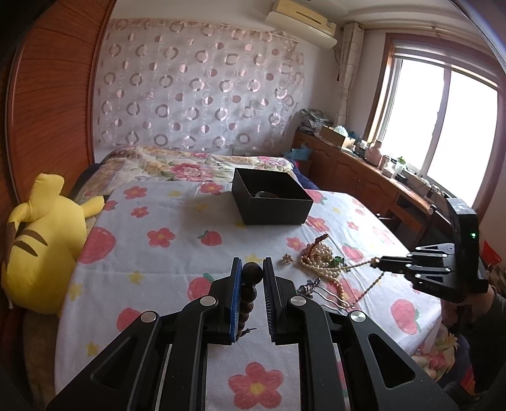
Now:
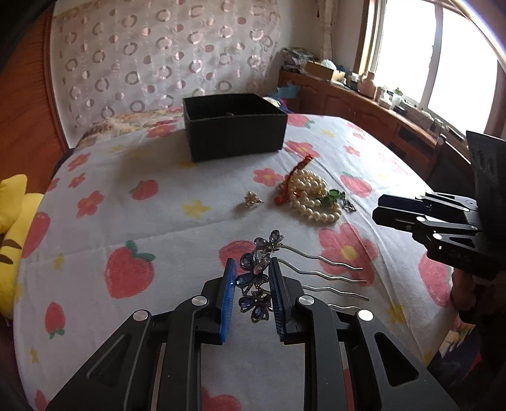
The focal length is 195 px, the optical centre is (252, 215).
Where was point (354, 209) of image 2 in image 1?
[349, 270]
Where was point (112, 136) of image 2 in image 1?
[140, 165]
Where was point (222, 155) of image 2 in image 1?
[265, 223]
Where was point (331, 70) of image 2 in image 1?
[343, 137]
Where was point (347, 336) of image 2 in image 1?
on the gripper
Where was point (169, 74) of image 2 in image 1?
[196, 116]
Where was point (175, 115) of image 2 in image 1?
[199, 160]
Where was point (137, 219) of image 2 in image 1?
[210, 259]
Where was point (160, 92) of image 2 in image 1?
[184, 132]
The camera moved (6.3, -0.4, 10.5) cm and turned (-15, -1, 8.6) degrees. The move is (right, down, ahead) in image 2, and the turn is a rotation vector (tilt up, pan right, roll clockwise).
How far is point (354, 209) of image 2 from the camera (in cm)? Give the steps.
In image 1: (349, 270)
Lens distortion: too large to triangulate
Depth ≈ 20.1 cm
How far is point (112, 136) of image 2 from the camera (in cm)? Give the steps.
In image 1: (140, 165)
Lens distortion: too large to triangulate
Depth ≈ 80.1 cm
